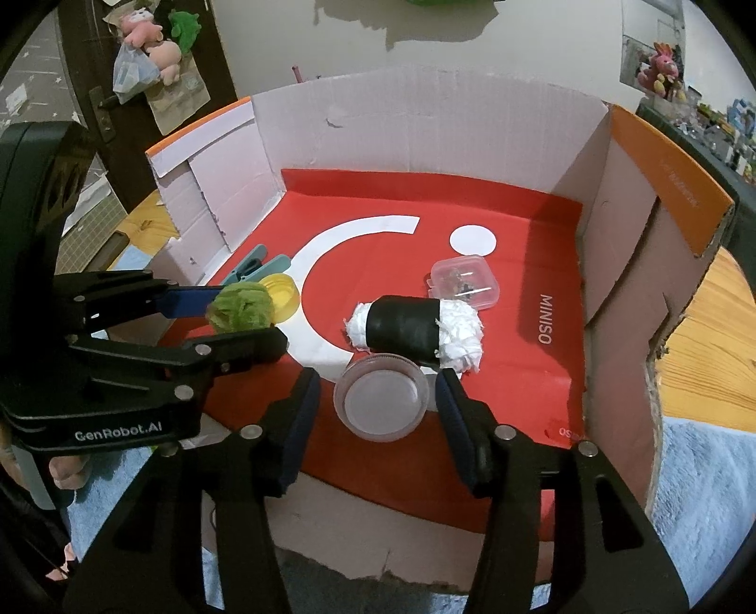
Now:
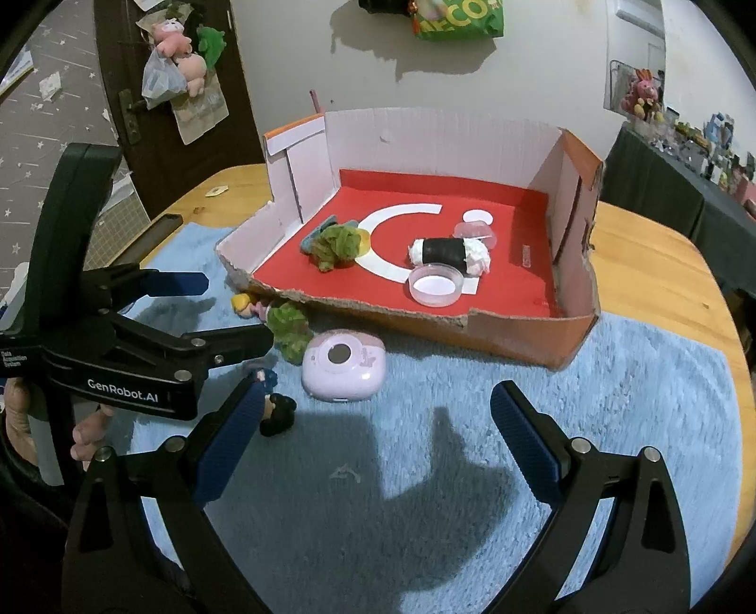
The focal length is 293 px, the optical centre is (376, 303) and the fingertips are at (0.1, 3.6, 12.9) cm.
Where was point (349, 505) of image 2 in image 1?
out of view
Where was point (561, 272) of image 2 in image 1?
[598, 351]
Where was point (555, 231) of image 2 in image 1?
[593, 269]
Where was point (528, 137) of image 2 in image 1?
[553, 114]
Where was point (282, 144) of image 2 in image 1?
[180, 154]
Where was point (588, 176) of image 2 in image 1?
[693, 219]
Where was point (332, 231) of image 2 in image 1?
[225, 298]
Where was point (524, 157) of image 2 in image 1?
[547, 145]
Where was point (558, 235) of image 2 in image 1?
[598, 281]
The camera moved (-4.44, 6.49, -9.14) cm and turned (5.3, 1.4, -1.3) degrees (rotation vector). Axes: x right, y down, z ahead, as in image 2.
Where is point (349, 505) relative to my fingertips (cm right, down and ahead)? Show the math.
Same point in image 1: out of view, so can't triangulate
Depth by eye ≈ 12.3 cm
Right of the camera ≈ -1.4 cm
Down from the camera ≈ 10.3 cm
From the fingertips = (right, down, depth) − fingertips = (-1.4, 10.3, 12.3) − (0.1, 3.6, 12.9) = (-1.5, 6.7, -0.6) cm
Between the fingers? no
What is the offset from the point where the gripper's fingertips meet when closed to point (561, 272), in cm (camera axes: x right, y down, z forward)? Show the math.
Same point in image 1: (598, 351)
Lens distortion: too large to triangulate
Depth by eye ≈ 20.3 cm
Right of the camera ≈ 15.1 cm
Down from the camera ≈ -2.5 cm
From the fingertips = (right, down, depth) − fingertips = (15.1, -2.5, 20.3) − (0.1, 3.6, 12.9) = (15.0, -6.1, 7.4) cm
Between the fingers? no
